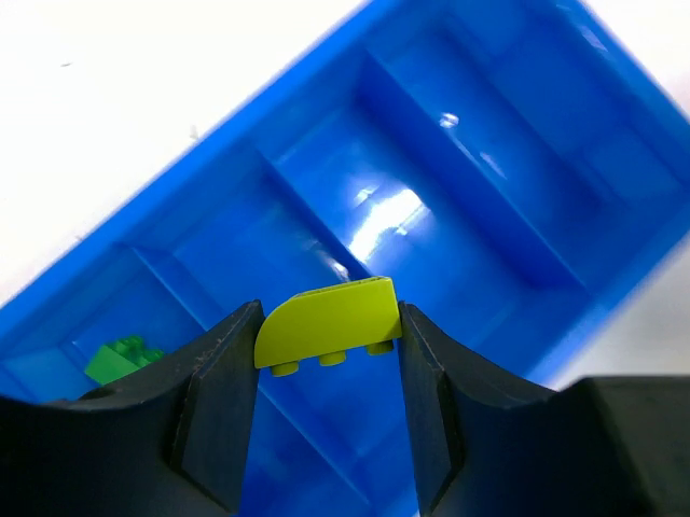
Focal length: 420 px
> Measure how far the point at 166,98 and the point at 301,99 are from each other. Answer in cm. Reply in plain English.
The segment joining the point at 166,98 and the point at 301,99 has a length of 10.7 cm.
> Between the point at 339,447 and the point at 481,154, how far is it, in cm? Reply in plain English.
The real-world distance between the point at 481,154 and the point at 339,447 is approximately 21.1 cm.
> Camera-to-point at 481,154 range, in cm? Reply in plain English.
The z-distance from the camera to the point at 481,154 is 29.0 cm.
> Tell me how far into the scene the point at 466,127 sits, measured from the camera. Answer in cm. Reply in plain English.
The depth of the point at 466,127 is 29.0 cm.
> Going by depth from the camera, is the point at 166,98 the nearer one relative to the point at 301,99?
no
